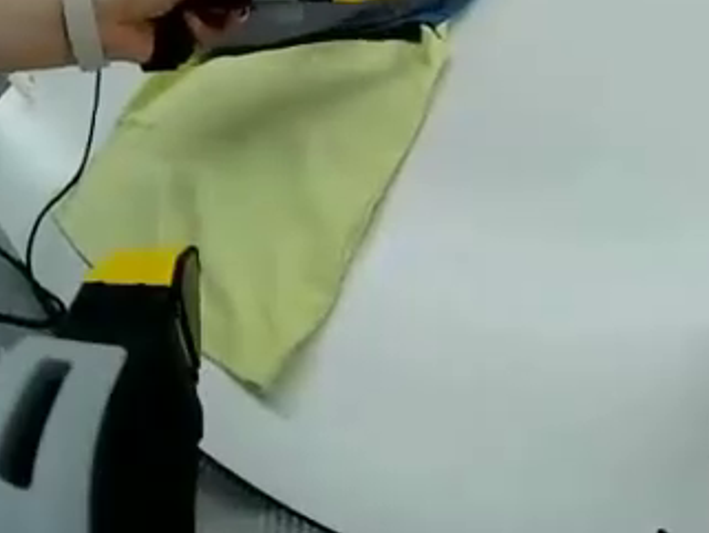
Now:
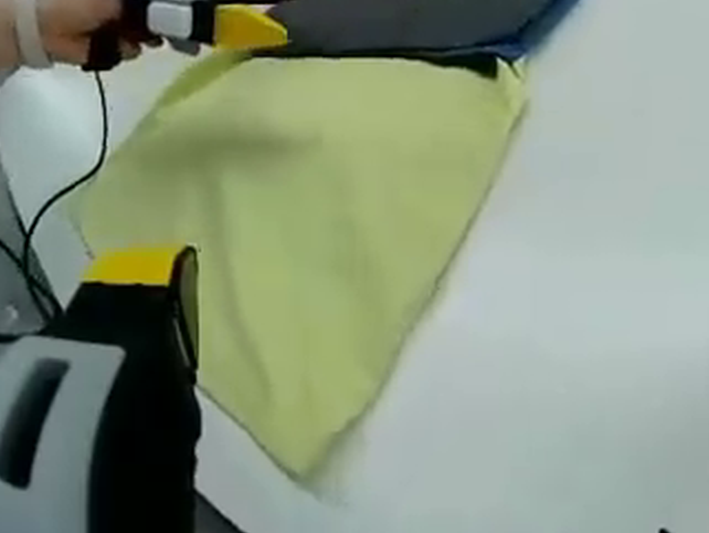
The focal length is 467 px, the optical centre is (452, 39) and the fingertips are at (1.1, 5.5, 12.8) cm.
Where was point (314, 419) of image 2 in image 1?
[275, 339]
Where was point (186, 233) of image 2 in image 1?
[166, 221]
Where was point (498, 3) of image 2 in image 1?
out of view
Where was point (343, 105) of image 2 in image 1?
[290, 83]
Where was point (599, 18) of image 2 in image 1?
out of view
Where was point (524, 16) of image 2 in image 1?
out of view
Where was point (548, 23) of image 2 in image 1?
out of view
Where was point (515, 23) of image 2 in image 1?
out of view
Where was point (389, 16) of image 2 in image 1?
[330, 4]
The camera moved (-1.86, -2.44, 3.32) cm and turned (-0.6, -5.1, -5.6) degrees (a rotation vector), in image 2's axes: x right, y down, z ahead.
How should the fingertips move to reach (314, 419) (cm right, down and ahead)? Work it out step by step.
In image 1: (275, 339)
Lens distortion: too large to triangulate
Depth by eye ≈ 11.9 cm
Right of the camera ≈ -4.9 cm
Down from the camera ≈ 13.5 cm
From the fingertips = (right, down, depth) - fingertips = (-4.9, 13.5, 11.9) - (1.1, 5.5, 12.8) = (-6.0, 8.0, -0.9) cm
Between the fingers? no
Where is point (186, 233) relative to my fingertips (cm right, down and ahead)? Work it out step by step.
In image 1: (166, 221)
Lens distortion: too large to triangulate
Depth by eye ≈ 22.5 cm
Right of the camera ≈ -15.7 cm
Down from the camera ≈ 11.4 cm
From the fingertips = (right, down, depth) - fingertips = (-15.7, 11.4, 22.5) - (1.1, 5.5, 12.8) = (-16.8, 5.9, 9.7) cm
Between the fingers? no
